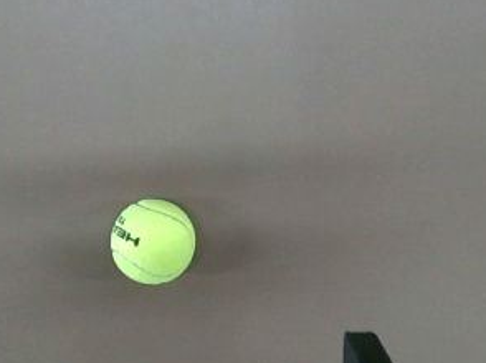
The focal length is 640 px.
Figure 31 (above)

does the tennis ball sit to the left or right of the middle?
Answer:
left
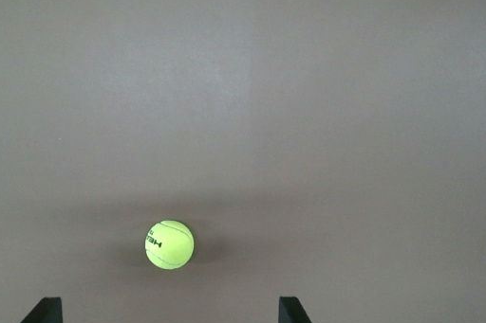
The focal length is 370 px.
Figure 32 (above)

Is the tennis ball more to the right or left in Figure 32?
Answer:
left
